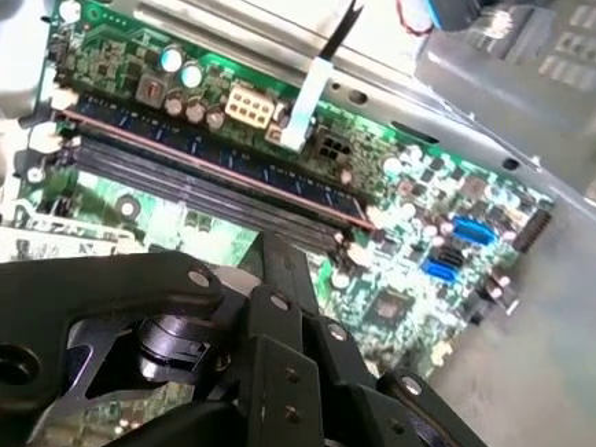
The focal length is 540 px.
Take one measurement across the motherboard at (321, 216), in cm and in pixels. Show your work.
Physical size ≈ 24.0 cm
Edges: (36, 127), (513, 277)
Apparent size = √((513 - 36)² + (277 - 127)²) = 500 px
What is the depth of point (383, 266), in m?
0.283
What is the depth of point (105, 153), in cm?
24.1
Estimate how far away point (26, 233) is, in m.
0.240
